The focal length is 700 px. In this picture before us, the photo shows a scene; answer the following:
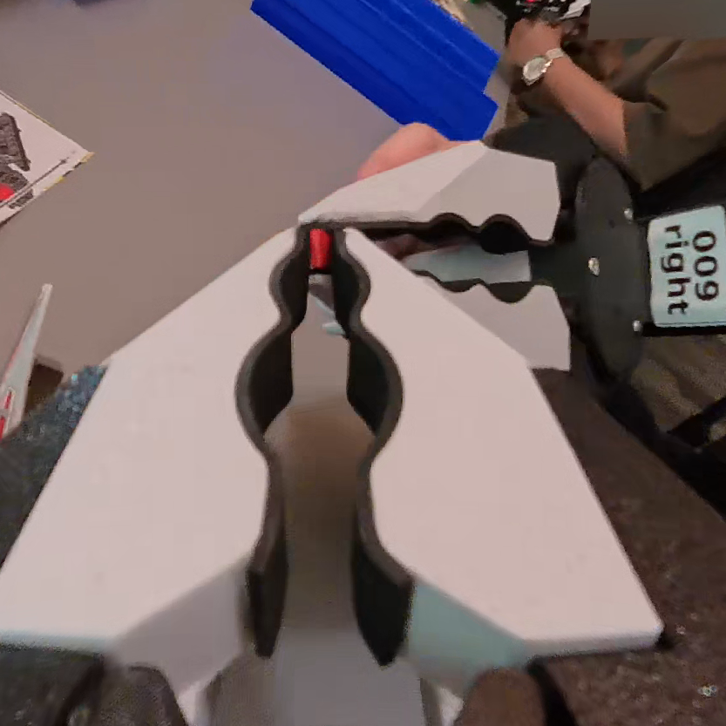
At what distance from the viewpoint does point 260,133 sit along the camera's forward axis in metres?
0.54

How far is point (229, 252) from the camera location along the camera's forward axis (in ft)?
1.40

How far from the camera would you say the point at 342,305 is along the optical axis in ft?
0.42

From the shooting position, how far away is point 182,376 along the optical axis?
0.09 meters

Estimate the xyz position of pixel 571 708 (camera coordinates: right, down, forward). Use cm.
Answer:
(1.7, 2.9, 6.3)

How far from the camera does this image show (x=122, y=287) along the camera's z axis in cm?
35.5

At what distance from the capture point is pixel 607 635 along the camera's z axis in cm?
6.8

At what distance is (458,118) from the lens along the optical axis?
0.74 meters

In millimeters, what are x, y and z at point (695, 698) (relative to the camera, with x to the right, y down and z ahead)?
(28, 28, 64)

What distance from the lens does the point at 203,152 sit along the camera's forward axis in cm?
47.8

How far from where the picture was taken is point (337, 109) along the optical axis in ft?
2.17
